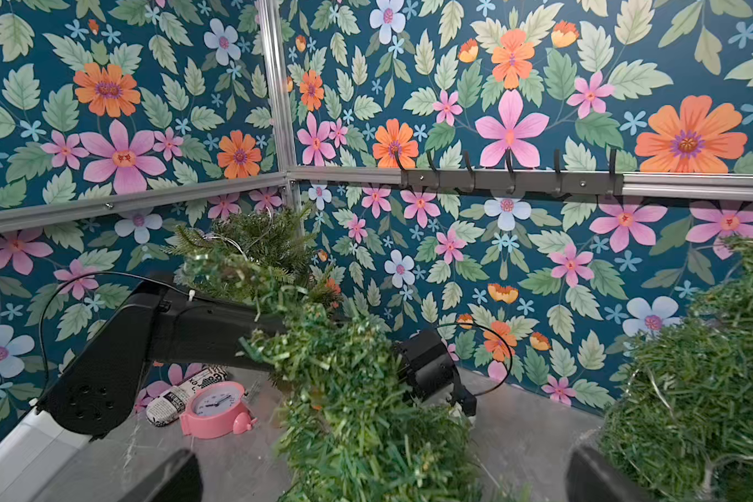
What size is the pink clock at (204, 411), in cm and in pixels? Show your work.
Actual size: about 11.7 cm
Edges: (180, 416), (245, 405)
Size in pixels = sqrt((245 - 180)^2 + (416 - 405)^2) = 66 px
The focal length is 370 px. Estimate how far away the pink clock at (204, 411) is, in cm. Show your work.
Depth = focal length * actual size / size in pixels = 370 * 11.7 / 66 = 65.6 cm
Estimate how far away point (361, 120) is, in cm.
84.0
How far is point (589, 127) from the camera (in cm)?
58.0
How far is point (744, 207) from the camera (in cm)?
49.9
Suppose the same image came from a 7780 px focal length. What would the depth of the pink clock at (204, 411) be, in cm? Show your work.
Depth = focal length * actual size / size in pixels = 7780 * 11.7 / 66 = 1379.2 cm
